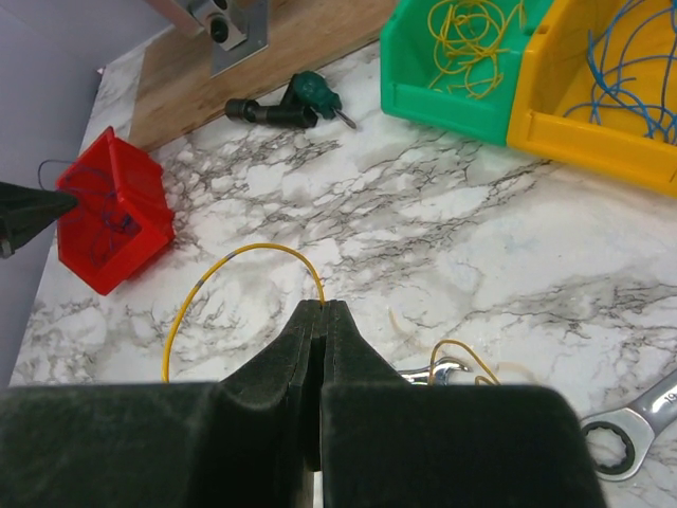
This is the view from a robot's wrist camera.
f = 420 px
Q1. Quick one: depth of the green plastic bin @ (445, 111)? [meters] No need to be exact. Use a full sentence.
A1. The camera depth at the green plastic bin @ (445, 111) is 0.33 m.

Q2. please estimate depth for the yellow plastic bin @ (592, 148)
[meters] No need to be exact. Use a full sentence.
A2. Relative to the camera, the yellow plastic bin @ (592, 148) sits at a depth of 0.27 m.

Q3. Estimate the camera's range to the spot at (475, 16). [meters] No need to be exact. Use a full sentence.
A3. Measured from the camera, the spot at (475, 16) is 0.36 m away.

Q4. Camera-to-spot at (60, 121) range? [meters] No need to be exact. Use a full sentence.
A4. The spot at (60, 121) has a depth from the camera of 0.77 m.

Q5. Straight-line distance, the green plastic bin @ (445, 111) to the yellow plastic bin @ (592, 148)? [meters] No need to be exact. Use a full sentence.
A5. The Euclidean distance from the green plastic bin @ (445, 111) to the yellow plastic bin @ (592, 148) measures 0.11 m.

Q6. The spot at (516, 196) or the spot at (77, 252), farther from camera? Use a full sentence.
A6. Comparing the spot at (516, 196) with the spot at (77, 252), the object at greater depth is the spot at (77, 252).

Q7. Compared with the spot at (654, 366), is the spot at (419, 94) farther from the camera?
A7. Yes

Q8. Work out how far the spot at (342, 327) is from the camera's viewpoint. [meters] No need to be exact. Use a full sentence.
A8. The distance from the camera to the spot at (342, 327) is 0.11 m.

